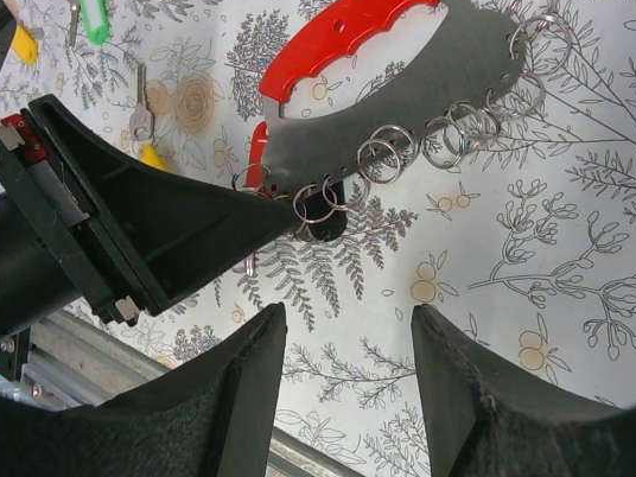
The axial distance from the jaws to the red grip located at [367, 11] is 6.4 inches.
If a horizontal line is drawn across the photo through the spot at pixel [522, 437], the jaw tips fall above it.
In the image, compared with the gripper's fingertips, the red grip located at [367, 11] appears higher.
